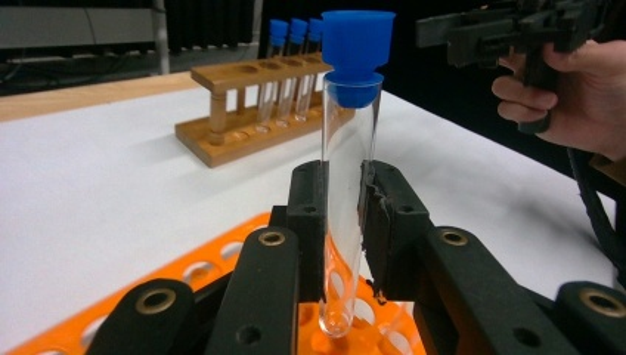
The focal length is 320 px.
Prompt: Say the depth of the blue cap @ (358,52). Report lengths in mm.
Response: approx. 60 mm

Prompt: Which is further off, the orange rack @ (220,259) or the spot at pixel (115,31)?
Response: the spot at pixel (115,31)

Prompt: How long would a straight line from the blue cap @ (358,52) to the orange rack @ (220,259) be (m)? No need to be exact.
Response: approx. 0.14 m

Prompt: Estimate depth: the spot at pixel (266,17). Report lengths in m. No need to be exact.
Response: approx. 1.42 m

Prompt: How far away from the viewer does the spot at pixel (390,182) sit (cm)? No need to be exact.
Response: approx. 9 cm

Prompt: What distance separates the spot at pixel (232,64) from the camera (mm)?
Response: approx. 301 mm

